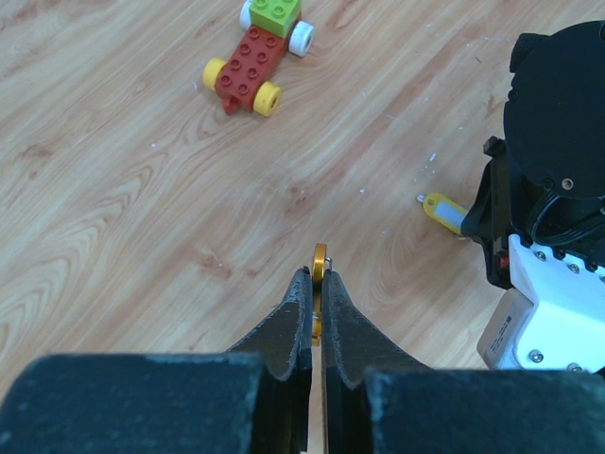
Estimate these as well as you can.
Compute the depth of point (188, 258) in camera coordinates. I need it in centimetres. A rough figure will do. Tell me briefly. 34 cm or so.
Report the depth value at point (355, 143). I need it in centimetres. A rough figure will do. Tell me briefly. It's about 36 cm away.
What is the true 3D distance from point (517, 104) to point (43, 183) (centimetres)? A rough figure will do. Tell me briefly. I get 36 cm.
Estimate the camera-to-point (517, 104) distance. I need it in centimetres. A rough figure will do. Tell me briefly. I'd estimate 16 cm.
